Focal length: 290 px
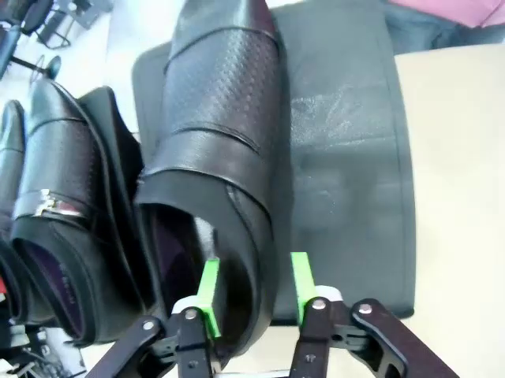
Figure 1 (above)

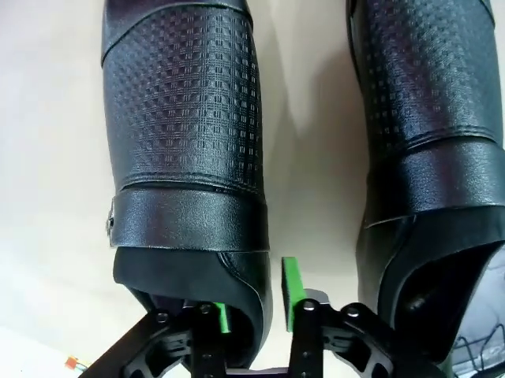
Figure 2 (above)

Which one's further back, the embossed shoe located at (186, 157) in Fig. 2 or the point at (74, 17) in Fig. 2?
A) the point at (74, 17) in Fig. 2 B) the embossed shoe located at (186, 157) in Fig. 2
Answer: A)
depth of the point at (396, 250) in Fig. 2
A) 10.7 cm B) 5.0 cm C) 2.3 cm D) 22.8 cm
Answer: A)
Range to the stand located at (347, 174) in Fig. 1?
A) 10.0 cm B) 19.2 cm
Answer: B)
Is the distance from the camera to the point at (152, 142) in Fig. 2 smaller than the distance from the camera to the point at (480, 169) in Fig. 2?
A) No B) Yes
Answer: A)
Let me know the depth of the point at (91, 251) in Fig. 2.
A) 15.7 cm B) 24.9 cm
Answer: B)
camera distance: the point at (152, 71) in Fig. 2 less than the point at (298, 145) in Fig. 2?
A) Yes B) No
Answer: A)
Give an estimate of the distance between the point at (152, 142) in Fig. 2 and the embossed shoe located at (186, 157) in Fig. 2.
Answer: 1.8 cm.
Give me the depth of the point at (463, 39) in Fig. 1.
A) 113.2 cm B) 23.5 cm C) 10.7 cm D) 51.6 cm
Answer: B)
